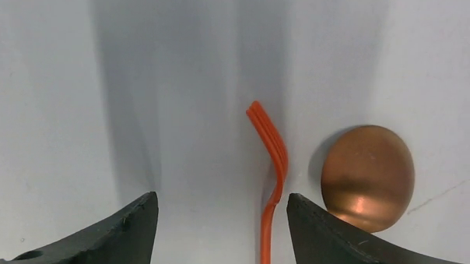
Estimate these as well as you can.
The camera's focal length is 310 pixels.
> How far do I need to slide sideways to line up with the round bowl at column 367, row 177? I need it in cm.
The lateral move that lines the hand up with the round bowl at column 367, row 177 is 7.0 centimeters to the right.
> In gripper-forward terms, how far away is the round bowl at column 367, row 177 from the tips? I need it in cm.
Counting only the direction the gripper points, the round bowl at column 367, row 177 is ahead of the jaw tips by 0.6 centimeters.
